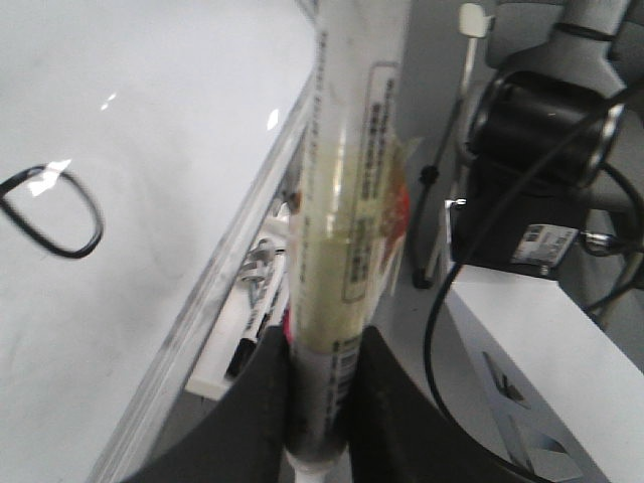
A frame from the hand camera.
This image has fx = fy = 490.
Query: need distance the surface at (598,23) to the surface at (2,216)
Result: 37.7 cm
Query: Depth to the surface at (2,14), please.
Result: 22.8 cm
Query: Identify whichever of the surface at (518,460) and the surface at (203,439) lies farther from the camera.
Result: the surface at (518,460)
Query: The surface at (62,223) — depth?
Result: 22.2 cm
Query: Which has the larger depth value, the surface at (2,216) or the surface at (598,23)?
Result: the surface at (598,23)
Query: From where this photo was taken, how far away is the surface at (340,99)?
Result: 8.2 cm
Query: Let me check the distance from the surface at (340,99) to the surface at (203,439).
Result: 5.5 cm
